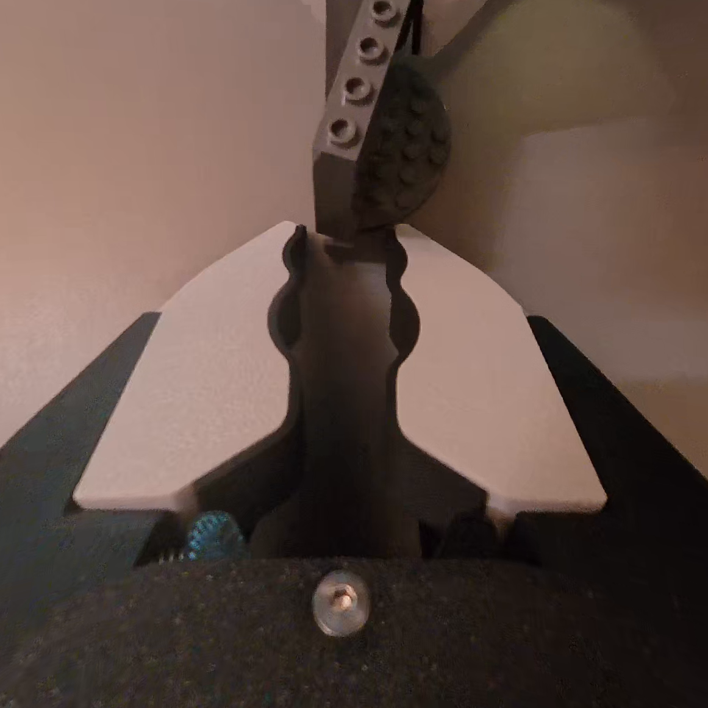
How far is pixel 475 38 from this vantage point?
150 millimetres

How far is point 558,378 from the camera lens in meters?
0.08

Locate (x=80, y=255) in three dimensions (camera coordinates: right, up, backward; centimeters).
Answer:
(-8.1, 3.0, -14.1)

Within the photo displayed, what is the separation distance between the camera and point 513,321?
3.67 inches

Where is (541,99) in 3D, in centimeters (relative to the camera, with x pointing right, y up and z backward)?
(6.2, 8.5, -14.9)

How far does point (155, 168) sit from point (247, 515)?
0.12 m

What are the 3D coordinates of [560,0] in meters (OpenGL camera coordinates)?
(0.073, 0.125, -0.153)

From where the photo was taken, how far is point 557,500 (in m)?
0.07

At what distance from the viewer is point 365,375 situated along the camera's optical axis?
0.462ft

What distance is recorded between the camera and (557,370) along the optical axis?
3.33 inches

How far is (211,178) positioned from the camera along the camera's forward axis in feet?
0.47

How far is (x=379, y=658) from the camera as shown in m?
0.05

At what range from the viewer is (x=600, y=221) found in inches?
5.77

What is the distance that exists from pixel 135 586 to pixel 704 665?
57 mm
